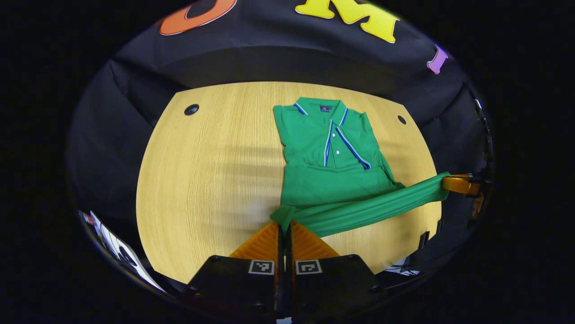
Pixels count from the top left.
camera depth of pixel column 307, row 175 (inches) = 12.3
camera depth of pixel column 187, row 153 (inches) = 12.2
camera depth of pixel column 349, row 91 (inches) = 17.8
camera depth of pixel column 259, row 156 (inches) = 12.8
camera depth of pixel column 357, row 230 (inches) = 10.7
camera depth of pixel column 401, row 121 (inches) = 17.3
